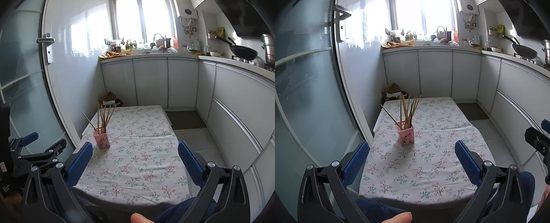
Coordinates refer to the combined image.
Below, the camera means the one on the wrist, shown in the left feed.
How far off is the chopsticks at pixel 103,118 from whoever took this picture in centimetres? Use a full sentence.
The chopsticks at pixel 103,118 has a depth from the camera of 57.2 centimetres.

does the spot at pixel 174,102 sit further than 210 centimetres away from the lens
no

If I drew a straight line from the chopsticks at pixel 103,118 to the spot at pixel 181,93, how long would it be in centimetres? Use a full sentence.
A straight line from the chopsticks at pixel 103,118 to the spot at pixel 181,93 would be 105.0 centimetres long.

